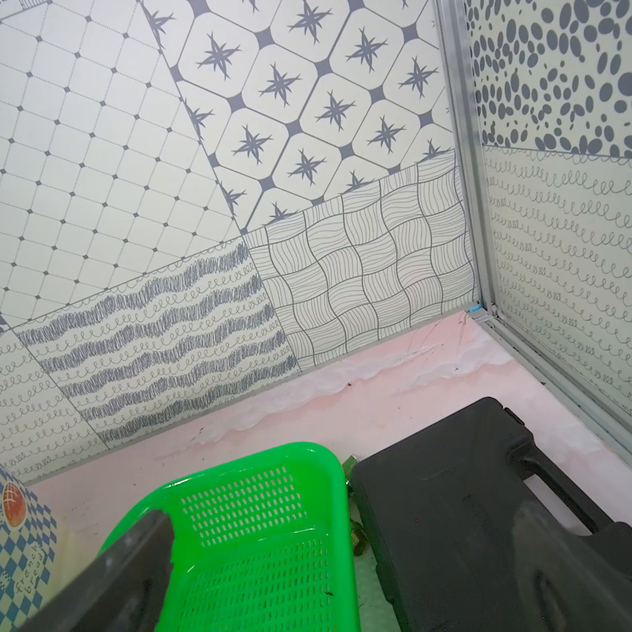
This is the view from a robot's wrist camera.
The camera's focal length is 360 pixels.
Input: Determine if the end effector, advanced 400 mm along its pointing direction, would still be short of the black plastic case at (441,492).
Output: Nope
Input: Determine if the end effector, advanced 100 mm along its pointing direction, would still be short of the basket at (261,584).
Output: Yep
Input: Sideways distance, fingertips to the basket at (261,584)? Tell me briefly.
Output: 83 mm left.
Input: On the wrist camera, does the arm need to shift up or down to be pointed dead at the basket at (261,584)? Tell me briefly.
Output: Down.
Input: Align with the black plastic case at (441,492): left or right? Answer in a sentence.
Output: That's right.
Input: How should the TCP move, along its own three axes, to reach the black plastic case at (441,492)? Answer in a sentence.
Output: You'd move 96 mm right, 202 mm down and 176 mm forward.
